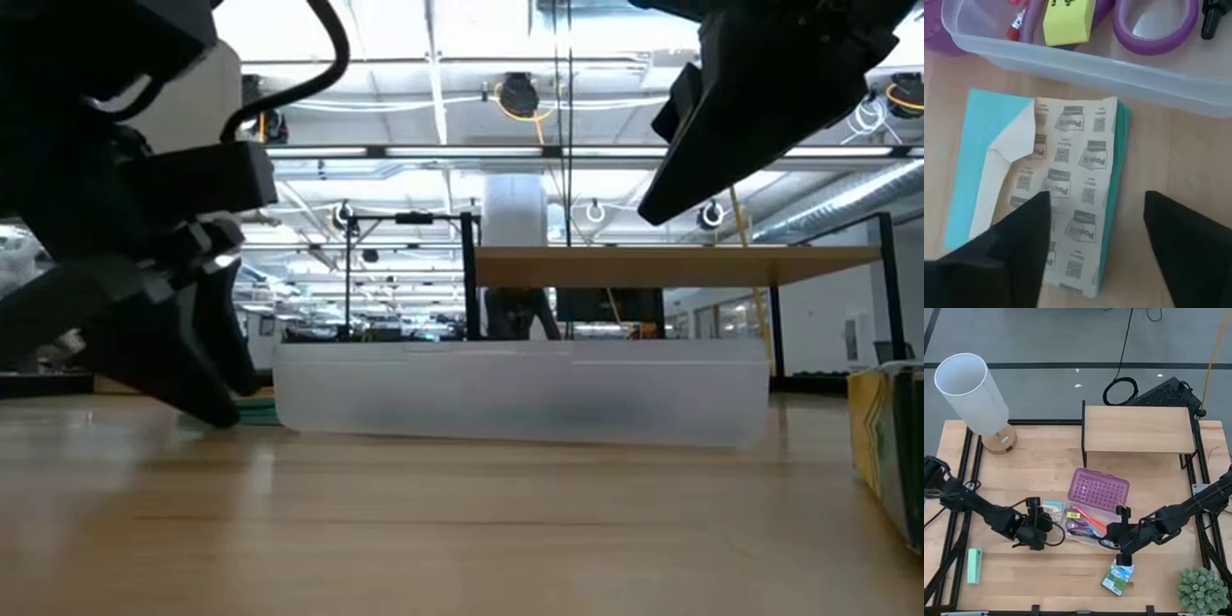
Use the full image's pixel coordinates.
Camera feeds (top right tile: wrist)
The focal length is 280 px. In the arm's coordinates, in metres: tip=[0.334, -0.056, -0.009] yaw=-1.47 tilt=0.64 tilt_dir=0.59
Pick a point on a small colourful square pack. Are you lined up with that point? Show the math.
Small colourful square pack: at (1054, 192)
Spot straight below the gripper: (1099, 204)
Error right in the picture ~ -0.016 m
Error up in the picture ~ 0.004 m
Picture right, in the arm's axes = (cos(yaw), sin(yaw)) = (cos(-1.47), sin(-1.47)) = (0.101, -0.995)
Picture up, in the arm's axes = (-sin(yaw), cos(yaw)) = (0.995, 0.101)
Move = error right * picture right + error up * picture up = -0.016 * (0.101, -0.995) + 0.004 * (0.995, 0.101) = (0.002, 0.016) m
Target = tip + move = (0.334, -0.056) + (0.002, 0.016) = (0.336, -0.040) m
Length of the move = sqrt(0.002**2 + 0.016**2) = 0.016 m
Lined up (within 0.02 m)? 0.016 < 0.02, so yes
